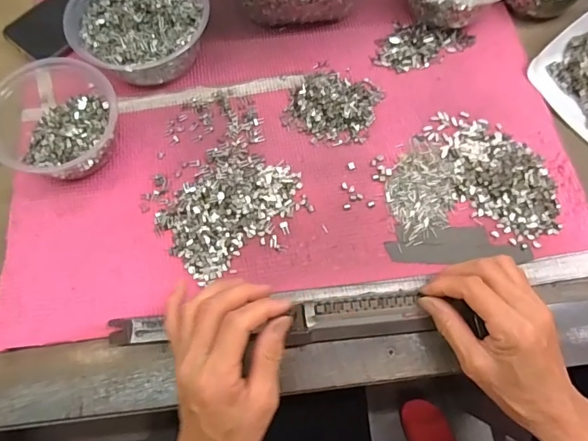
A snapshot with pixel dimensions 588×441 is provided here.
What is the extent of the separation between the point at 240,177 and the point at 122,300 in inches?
5.85

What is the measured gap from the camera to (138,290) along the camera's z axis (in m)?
0.387

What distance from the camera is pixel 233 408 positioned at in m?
0.293

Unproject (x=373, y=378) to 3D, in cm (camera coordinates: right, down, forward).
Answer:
(6.4, 12.8, 37.1)

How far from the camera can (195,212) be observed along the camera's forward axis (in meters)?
0.402

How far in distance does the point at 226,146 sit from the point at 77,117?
0.457ft

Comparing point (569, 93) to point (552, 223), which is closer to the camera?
point (552, 223)

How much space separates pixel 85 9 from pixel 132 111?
108 mm

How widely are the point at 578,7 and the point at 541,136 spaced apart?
17.6cm

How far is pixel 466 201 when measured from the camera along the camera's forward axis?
16.03 inches

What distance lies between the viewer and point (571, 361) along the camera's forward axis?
14.71 inches

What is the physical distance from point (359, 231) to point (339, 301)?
0.225 feet

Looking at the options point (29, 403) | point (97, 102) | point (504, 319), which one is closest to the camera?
point (504, 319)

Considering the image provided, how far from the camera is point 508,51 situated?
46.7cm

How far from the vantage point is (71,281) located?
1.275 ft

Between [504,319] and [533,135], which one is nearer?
[504,319]

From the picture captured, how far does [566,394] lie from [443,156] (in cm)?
21.4

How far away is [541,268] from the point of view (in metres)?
0.388

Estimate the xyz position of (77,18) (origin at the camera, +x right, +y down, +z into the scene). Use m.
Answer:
(-0.211, -0.197, 0.427)

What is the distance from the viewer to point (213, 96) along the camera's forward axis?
1.482ft

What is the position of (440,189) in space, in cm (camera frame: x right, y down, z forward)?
(13.2, -2.8, 40.8)

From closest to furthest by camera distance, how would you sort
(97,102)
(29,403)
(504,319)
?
(504,319) → (29,403) → (97,102)

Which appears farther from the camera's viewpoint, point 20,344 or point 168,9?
point 168,9
